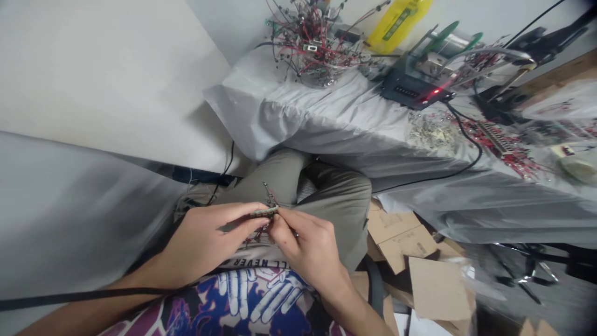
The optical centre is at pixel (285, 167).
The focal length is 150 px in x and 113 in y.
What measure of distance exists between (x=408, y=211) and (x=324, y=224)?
0.900 metres

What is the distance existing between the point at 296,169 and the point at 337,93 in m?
0.341

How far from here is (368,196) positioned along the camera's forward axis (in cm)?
52.4

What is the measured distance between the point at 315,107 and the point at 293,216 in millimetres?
263

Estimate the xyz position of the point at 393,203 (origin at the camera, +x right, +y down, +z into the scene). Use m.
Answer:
(0.577, 0.257, 0.784)

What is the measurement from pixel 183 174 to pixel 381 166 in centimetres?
100.1

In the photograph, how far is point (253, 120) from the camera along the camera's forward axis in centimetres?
32.0

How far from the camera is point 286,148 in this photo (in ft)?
1.979

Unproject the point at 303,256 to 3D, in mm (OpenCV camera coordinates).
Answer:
(20, 137, 170)

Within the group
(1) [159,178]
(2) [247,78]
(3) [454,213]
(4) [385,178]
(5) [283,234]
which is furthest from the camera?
(3) [454,213]

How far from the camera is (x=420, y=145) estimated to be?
12.35 inches

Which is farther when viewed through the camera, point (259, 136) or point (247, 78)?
point (259, 136)

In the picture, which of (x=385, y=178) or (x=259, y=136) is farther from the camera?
(x=385, y=178)

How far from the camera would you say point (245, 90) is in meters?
0.272

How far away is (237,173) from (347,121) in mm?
586

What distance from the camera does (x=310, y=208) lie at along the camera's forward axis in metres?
0.432

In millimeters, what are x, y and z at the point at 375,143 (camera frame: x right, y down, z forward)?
(201, -72, 331)

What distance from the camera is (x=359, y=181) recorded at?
55.4 cm

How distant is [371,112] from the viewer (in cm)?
32.5

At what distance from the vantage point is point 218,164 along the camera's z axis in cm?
60.9

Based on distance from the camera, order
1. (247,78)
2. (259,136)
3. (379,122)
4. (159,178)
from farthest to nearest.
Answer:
(159,178) > (259,136) > (379,122) > (247,78)

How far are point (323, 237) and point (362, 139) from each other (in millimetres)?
280

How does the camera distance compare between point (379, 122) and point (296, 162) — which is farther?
point (296, 162)
